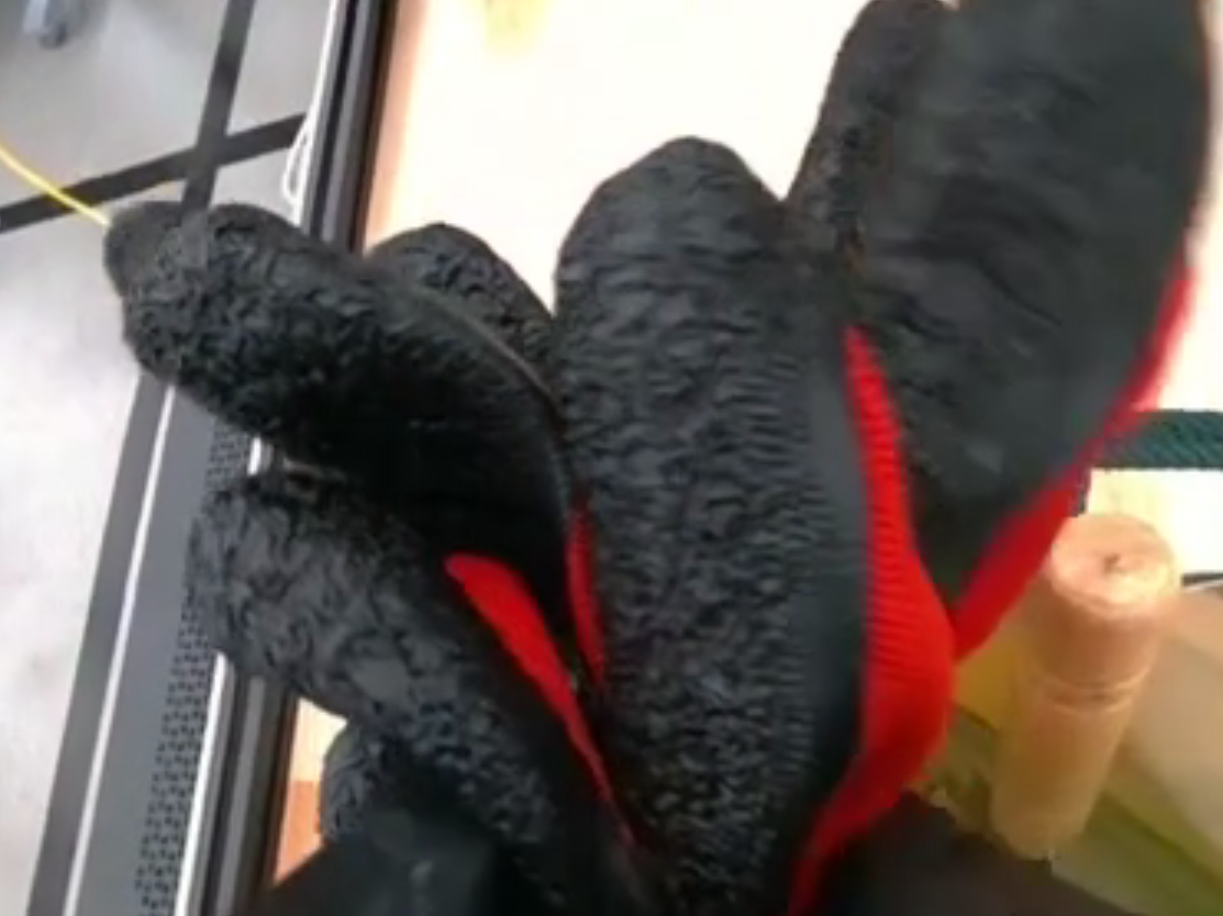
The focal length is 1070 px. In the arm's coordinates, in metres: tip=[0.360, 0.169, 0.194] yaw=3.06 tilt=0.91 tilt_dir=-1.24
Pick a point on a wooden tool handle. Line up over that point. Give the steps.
Wooden tool handle: pixel (1073, 673)
Where the gripper would land: (631, 752)
Error right in the picture: about 0.043 m
Error up in the picture: about 0.018 m
Picture right, in the arm's axes = (cos(yaw), sin(yaw)) = (cos(3.06), sin(3.06)) = (-0.997, 0.082)
Picture up, in the arm's axes = (-sin(yaw), cos(yaw)) = (-0.082, -0.997)
Move = error right * picture right + error up * picture up = 0.043 * (-0.997, 0.082) + 0.018 * (-0.082, -0.997) = (-0.044, -0.014) m
Target = tip + move = (0.360, 0.169) + (-0.044, -0.014) = (0.316, 0.155) m
Length of the move = sqrt((-0.044)^2 + (-0.014)^2) = 0.046 m
Lined up before the move (within 0.02 m)? 0.046 >= 0.02, so no
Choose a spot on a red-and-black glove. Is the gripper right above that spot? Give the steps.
Red-and-black glove: pixel (740, 525)
Where the gripper would land: (631, 752)
Error right in the picture: about 0.023 m
Error up in the picture: about 0.005 m
Picture right, in the arm's axes = (cos(yaw), sin(yaw)) = (cos(3.06), sin(3.06)) = (-0.997, 0.082)
Picture up, in the arm's axes = (-sin(yaw), cos(yaw)) = (-0.082, -0.997)
Move = error right * picture right + error up * picture up = 0.023 * (-0.997, 0.082) + 0.005 * (-0.082, -0.997) = (-0.023, -0.003) m
Target = tip + move = (0.360, 0.169) + (-0.023, -0.003) = (0.337, 0.166) m
Length of the move = sqrt((-0.023)^2 + (-0.003)^2) = 0.023 m
Lined up (within 0.02 m)? 0.023 >= 0.02, so no
